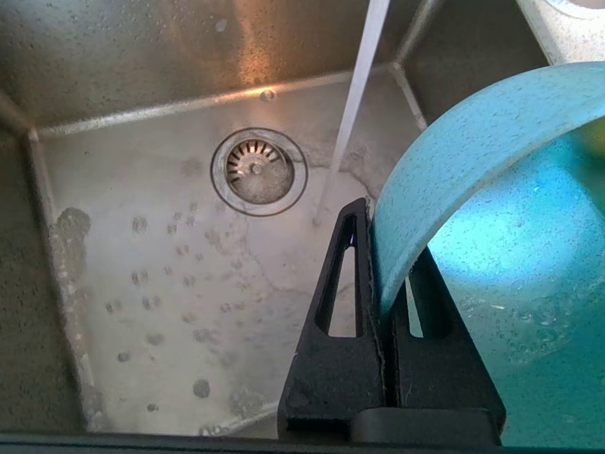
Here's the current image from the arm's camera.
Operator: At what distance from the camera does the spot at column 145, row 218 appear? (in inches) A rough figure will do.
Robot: 20 in
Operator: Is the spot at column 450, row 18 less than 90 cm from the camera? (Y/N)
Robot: Y
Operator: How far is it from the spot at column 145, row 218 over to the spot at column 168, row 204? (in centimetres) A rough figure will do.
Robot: 3 cm
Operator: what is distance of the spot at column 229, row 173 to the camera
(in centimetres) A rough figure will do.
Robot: 54 cm
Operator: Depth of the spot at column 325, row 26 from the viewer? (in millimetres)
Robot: 480 mm
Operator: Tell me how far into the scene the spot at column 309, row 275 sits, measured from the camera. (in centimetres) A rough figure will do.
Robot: 51 cm
